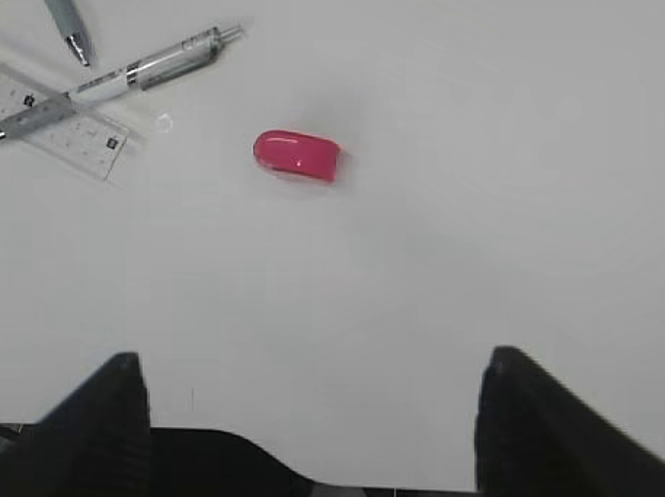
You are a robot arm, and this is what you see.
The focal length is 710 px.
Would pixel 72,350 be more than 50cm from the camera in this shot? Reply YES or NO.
NO

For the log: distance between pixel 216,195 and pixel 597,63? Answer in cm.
19.5cm

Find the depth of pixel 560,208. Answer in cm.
34.0cm

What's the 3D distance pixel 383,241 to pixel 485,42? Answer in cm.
10.9cm

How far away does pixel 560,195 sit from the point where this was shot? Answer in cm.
34.0cm

